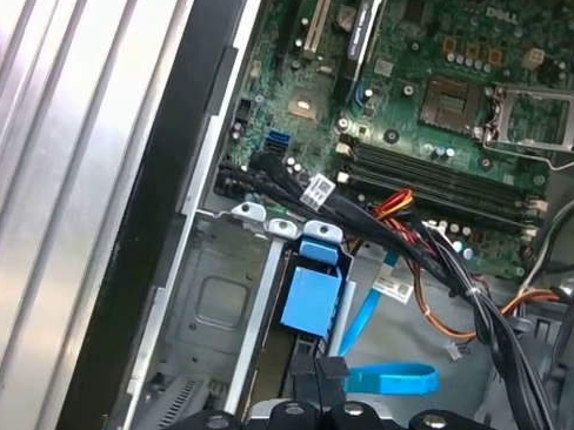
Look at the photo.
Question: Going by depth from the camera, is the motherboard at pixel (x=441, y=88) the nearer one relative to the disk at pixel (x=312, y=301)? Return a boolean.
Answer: False

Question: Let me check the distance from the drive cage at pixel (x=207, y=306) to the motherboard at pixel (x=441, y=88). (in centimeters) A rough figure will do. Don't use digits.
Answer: Twenty-five centimetres

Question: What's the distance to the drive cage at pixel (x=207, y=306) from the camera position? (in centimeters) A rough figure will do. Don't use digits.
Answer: Thirty-six centimetres

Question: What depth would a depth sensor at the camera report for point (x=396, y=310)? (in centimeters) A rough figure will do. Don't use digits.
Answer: Thirty-six centimetres

